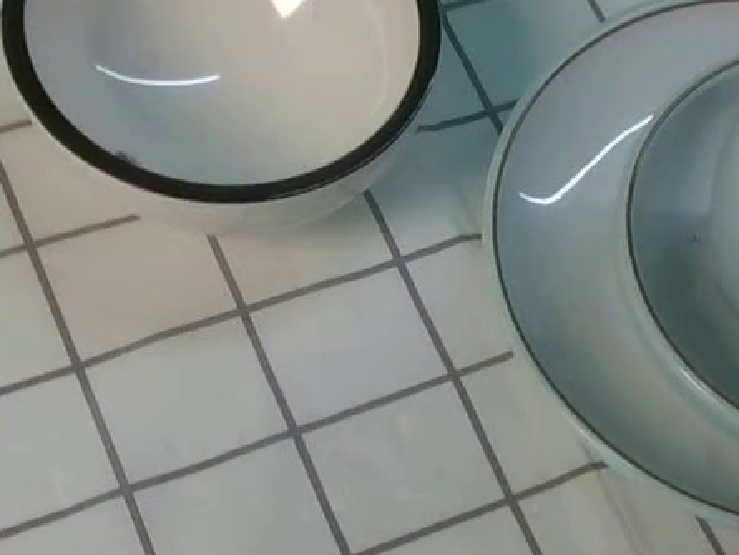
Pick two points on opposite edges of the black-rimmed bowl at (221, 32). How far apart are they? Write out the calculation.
True span ≈ 11.2 cm
Edge pixels: (4, 58), (439, 58)
Span in pixels = 439 − 4 = 435 px
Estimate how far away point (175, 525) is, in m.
0.40
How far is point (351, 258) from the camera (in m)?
0.43
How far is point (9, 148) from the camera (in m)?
0.43
